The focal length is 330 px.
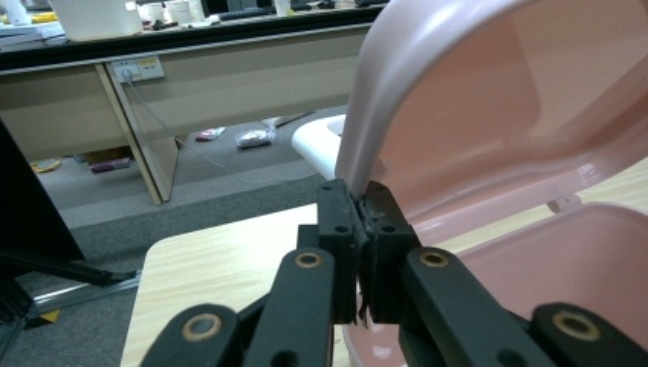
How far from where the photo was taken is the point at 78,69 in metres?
1.258

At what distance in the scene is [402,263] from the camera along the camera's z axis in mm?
80

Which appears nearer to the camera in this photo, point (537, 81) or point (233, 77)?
point (537, 81)

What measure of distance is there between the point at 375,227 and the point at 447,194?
0.134 m

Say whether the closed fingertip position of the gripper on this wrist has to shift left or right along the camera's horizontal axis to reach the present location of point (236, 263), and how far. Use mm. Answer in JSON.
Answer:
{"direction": "left", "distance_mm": 112}

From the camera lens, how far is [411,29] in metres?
0.081

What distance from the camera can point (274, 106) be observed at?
5.111 feet

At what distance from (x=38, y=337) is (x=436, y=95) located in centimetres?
139.3

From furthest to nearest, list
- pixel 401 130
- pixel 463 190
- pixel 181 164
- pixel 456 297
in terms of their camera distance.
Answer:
pixel 181 164 > pixel 463 190 > pixel 401 130 > pixel 456 297

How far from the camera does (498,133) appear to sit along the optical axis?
0.199m

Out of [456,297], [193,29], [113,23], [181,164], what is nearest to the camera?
[456,297]

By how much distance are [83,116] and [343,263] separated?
64.61 inches

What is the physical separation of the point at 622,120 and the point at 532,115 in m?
0.065

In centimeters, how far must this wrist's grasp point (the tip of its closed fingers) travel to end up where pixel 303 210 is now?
35.0

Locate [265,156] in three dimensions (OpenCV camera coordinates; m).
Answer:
(-0.344, -0.156, 1.951)

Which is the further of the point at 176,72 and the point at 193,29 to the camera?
the point at 176,72

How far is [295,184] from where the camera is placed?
1690 mm

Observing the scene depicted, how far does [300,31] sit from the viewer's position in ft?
3.192

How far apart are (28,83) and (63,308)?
2.759 ft

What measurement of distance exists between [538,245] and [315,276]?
0.221 m

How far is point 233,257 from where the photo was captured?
0.396m

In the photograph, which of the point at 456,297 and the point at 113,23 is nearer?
the point at 456,297

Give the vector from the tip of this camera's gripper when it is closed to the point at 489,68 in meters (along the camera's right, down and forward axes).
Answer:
(0.076, -0.067, 0.056)

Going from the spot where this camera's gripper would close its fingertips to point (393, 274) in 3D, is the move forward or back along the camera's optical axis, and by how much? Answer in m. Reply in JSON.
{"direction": "back", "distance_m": 0.033}

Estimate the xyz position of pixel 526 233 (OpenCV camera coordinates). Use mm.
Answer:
(136, 33, 221)

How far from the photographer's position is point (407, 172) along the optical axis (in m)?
0.185

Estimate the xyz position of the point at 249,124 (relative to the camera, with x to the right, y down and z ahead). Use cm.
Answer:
(-52.0, -41.4, 233.7)
